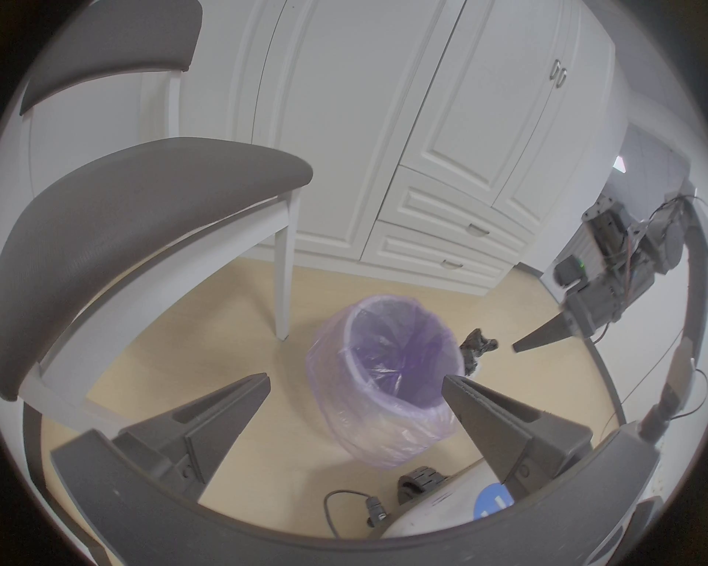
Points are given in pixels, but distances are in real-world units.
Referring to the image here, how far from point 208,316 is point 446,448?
0.757m

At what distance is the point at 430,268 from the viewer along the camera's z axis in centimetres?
77.9

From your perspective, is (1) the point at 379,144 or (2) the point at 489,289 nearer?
(1) the point at 379,144

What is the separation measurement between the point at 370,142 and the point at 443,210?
1.061 ft

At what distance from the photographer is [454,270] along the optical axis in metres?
0.798

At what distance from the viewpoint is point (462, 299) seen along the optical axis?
90.1 centimetres

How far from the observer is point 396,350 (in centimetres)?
38.3

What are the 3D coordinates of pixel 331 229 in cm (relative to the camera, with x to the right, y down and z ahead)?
(-7.3, -17.8, 61.3)

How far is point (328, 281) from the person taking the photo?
2.344ft

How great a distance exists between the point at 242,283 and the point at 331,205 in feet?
1.270

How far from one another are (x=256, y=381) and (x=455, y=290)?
1012 mm

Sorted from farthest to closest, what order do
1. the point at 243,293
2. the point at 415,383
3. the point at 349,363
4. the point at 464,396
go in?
the point at 243,293 > the point at 415,383 > the point at 349,363 > the point at 464,396

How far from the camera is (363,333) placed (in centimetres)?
33.8

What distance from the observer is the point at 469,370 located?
50.1 centimetres

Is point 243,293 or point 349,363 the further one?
point 243,293

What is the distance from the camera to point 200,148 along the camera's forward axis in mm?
178

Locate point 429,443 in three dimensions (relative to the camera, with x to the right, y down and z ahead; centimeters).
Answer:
(10.9, 22.9, 21.0)

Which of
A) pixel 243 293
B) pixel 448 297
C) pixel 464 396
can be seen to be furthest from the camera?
pixel 448 297

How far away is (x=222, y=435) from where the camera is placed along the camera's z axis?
0.168 feet

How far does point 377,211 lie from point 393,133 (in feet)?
0.770

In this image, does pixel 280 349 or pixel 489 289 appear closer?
pixel 280 349

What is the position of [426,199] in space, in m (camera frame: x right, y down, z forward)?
(0.230, -0.264, 0.554)

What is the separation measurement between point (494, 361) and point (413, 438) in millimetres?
683
